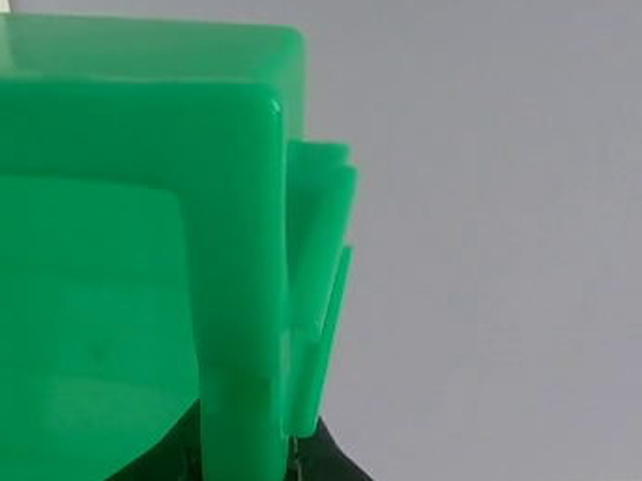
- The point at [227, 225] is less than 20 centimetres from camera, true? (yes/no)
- Yes.
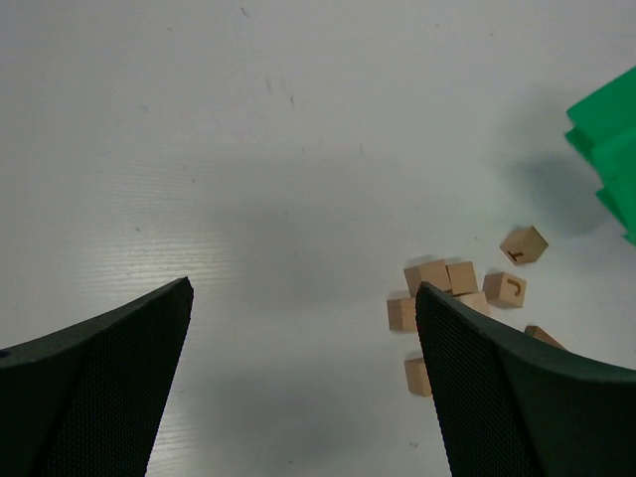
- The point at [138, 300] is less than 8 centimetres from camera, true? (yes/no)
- No.
